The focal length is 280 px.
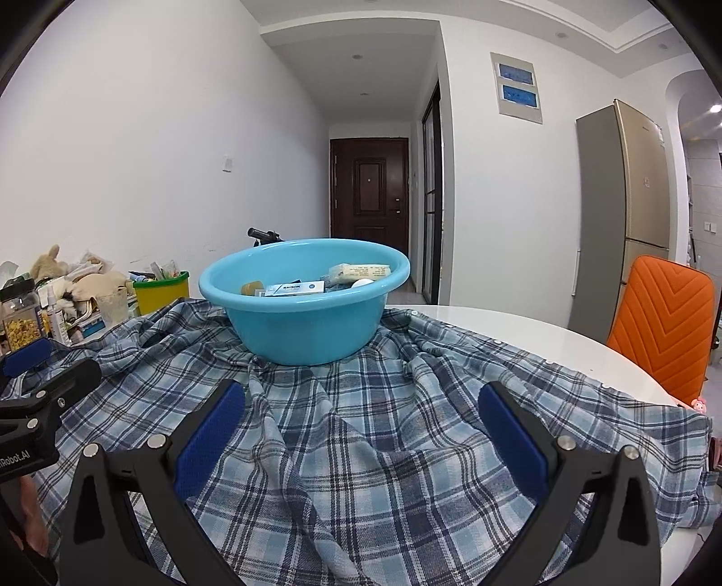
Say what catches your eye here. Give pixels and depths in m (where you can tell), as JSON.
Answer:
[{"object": "white round tabletop", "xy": [519, 329], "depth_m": 0.466}, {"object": "orange chair", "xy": [664, 325]}, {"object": "white box", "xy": [296, 289]}, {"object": "pale yellow packet", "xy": [361, 272], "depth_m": 0.365}]

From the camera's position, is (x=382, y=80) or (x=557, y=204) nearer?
(x=557, y=204)

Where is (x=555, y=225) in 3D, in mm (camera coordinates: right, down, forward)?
(1261, -496, 1405)

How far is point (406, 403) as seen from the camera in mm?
270

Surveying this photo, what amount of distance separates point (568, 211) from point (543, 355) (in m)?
1.614

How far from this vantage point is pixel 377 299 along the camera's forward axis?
33.6cm

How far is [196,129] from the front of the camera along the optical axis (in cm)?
93.3

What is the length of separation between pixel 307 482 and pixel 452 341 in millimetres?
291

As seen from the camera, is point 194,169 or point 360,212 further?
point 360,212

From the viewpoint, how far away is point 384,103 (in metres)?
2.897

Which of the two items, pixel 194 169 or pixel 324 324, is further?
pixel 194 169

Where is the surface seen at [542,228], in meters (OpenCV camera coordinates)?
(1.154, -0.464, 1.426)

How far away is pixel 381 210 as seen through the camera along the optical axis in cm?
407.6

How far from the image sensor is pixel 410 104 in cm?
284.8

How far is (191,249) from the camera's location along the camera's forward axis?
3.523ft

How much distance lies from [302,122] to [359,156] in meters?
1.590

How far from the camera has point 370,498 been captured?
162 mm

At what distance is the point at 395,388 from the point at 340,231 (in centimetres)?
412.0
